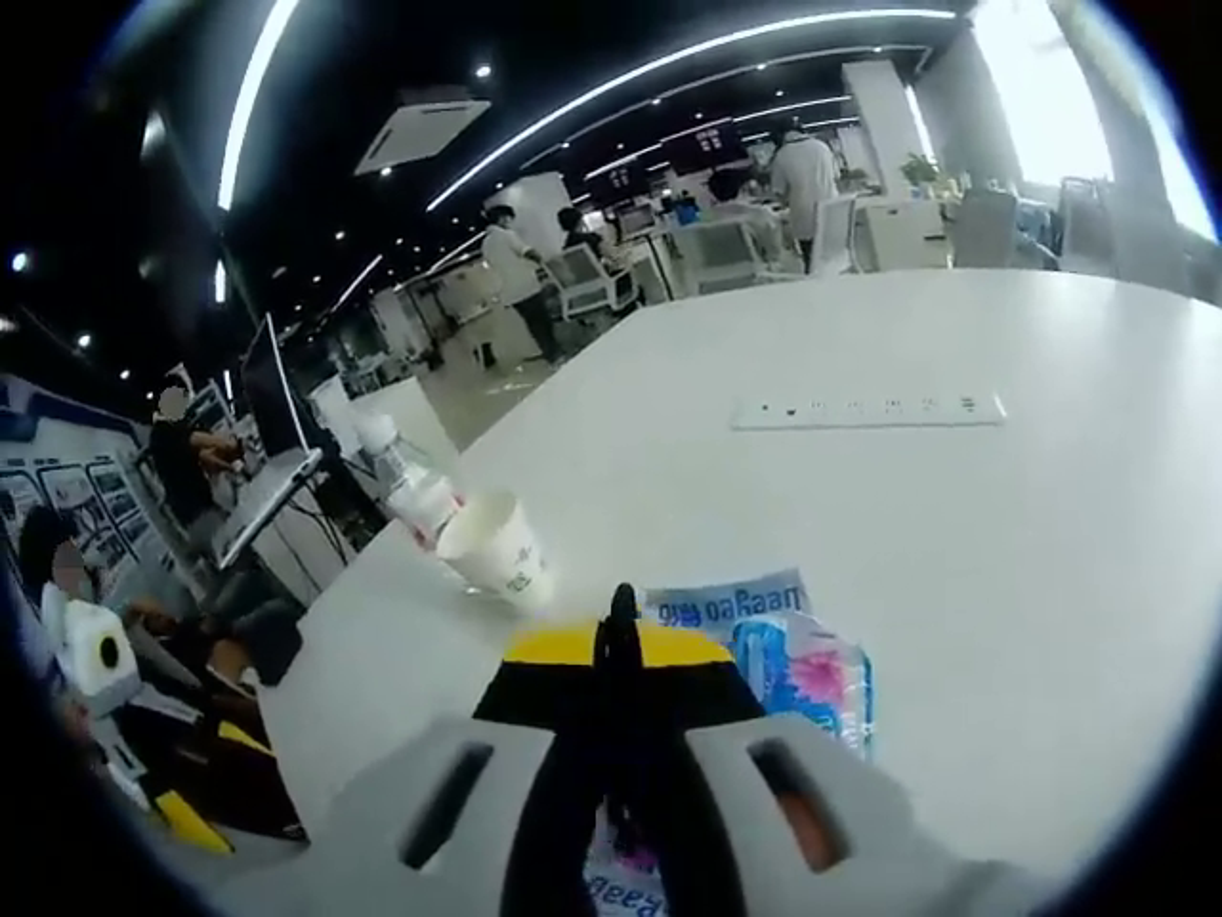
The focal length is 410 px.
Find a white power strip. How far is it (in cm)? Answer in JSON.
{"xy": [816, 411], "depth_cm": 38.1}
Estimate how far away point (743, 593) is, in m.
0.221
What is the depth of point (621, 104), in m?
3.446
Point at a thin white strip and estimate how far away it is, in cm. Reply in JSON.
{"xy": [472, 170], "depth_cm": 373.2}
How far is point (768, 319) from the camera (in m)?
0.660
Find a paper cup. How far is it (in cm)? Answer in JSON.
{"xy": [489, 543], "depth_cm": 26.0}
